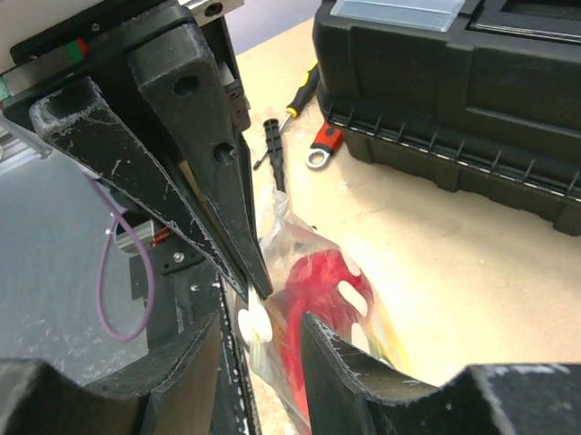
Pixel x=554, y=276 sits 39.5 centimetres from the camera.
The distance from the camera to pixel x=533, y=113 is 30.0 centimetres.
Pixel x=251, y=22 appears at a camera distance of 67.3 centimetres.
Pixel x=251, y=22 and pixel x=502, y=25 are 48.4 centimetres apart.
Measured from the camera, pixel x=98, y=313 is 52.2 centimetres away.
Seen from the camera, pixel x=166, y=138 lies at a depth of 13.3 centimetres.
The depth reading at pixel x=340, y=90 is 39.8 centimetres.
